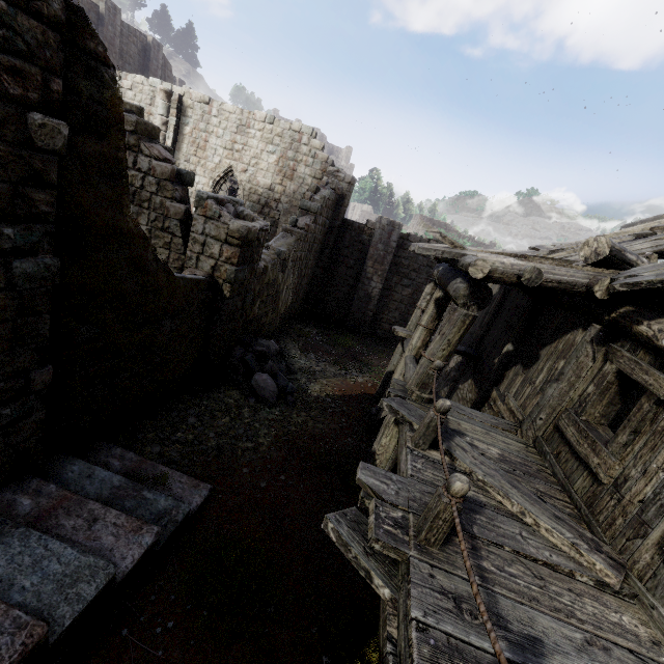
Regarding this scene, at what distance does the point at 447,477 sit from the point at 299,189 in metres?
16.3

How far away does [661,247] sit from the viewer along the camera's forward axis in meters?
6.05

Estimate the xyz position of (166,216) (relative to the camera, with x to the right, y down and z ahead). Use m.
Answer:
(-4.18, -2.92, 8.39)

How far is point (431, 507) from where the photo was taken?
3.18 metres

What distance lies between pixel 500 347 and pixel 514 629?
7043 millimetres

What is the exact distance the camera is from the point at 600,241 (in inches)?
205

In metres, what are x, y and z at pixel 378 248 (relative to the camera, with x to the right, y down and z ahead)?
(2.47, -4.47, 17.78)

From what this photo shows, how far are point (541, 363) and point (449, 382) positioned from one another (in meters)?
5.28

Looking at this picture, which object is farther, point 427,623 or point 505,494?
point 505,494

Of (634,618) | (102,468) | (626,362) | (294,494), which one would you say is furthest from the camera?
(294,494)

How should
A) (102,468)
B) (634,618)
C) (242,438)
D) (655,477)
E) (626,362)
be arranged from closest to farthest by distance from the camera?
1. (634,618)
2. (655,477)
3. (626,362)
4. (102,468)
5. (242,438)

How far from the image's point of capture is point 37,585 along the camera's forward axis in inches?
126

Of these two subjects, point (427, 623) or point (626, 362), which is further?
point (626, 362)

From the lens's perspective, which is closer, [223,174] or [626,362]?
[626,362]

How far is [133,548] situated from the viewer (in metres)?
4.00

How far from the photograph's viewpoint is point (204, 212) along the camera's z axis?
780 cm

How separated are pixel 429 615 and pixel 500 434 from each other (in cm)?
391

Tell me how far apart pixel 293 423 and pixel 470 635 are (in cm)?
645

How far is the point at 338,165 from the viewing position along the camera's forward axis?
3046 inches

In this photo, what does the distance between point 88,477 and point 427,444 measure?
5.04 m

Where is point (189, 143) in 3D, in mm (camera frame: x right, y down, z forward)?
(-7533, -9944, 17531)

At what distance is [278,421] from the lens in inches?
335

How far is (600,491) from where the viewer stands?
4188 millimetres
